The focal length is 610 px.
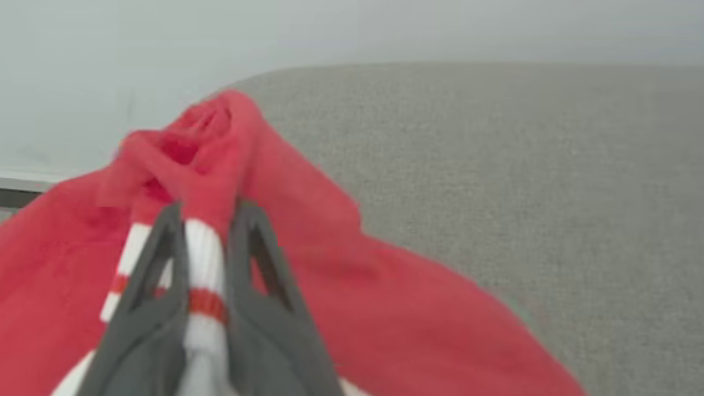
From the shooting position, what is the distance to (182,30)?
1.934ft

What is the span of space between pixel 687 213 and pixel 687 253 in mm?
29

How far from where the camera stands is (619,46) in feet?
1.85

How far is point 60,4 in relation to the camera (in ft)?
1.91

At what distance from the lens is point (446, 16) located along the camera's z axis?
1.839ft

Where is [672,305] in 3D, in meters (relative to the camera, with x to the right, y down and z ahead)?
(0.130, 0.045, 0.282)

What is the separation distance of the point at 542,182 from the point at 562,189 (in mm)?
10

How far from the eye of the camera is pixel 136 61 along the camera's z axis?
615 mm

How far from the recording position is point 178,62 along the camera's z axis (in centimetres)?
61.1

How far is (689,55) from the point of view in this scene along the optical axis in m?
0.56

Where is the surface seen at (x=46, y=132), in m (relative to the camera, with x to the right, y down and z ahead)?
(-0.375, -0.083, 0.686)

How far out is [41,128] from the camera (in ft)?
2.24

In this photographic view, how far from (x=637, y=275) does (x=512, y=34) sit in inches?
12.69

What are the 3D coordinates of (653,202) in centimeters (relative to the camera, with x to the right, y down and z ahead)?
(14.4, 0.2, 33.2)

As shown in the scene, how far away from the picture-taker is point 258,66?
60.6cm
